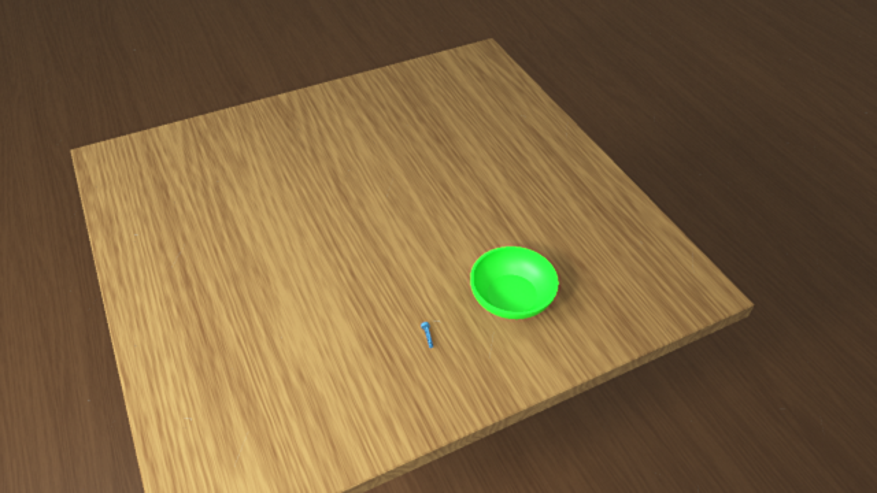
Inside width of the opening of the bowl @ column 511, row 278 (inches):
4.4
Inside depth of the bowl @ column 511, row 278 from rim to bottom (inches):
1.3
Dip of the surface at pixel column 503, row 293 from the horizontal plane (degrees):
0
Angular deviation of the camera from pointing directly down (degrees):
42
